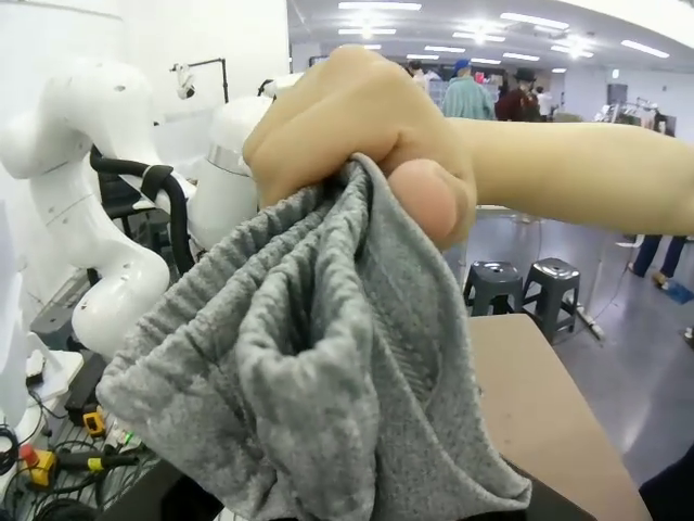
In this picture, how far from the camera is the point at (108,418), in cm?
About 77.8 cm

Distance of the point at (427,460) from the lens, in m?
About 0.079 m

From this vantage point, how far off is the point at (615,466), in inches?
About 18.7 in

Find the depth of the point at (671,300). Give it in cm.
About 235.1 cm

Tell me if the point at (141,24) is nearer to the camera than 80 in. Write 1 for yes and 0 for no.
0

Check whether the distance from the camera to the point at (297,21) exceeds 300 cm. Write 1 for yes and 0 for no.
1

